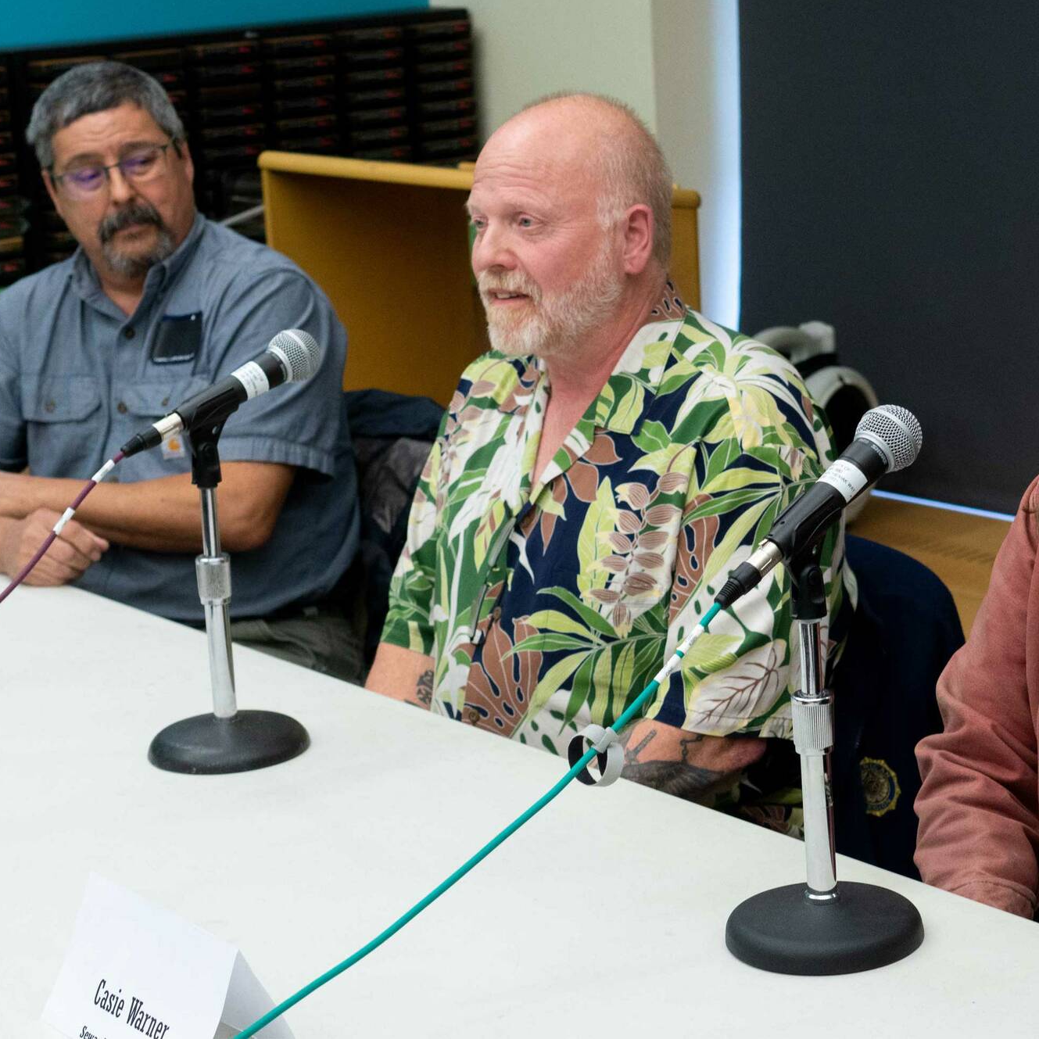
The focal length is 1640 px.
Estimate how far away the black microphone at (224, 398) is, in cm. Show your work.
Edge pixels: (112, 461), (322, 355)
True size across the line of sight ≈ 21.3 cm
Size in the image = √((322 - 112)² + (461 - 355)²) = 235 px
Depth = focal length · true size / size in the image = 1640 · 21.3 / 235 = 148.6 cm
